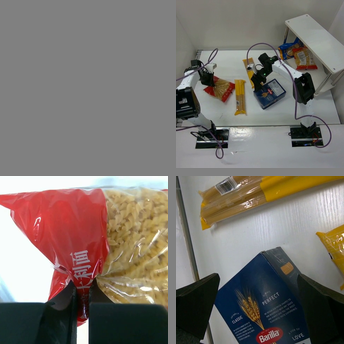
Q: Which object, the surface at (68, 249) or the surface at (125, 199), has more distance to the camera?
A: surface at (125, 199)
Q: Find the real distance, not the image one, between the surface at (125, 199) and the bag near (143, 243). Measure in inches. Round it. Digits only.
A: 2
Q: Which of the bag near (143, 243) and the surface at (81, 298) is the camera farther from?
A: bag near (143, 243)
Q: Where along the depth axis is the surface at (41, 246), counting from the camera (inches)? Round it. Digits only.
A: 5
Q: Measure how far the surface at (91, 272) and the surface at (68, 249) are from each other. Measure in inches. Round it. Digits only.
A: 1
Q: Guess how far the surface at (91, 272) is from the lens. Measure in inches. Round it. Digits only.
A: 4
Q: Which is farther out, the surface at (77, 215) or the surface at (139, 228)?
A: surface at (139, 228)
